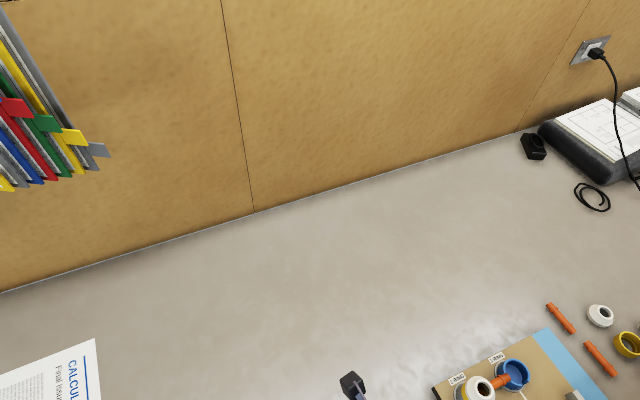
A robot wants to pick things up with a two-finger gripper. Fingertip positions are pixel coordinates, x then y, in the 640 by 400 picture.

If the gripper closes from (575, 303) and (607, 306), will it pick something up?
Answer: No

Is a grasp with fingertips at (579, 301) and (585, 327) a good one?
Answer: No

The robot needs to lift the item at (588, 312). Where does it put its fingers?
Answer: [[584, 303], [611, 331]]

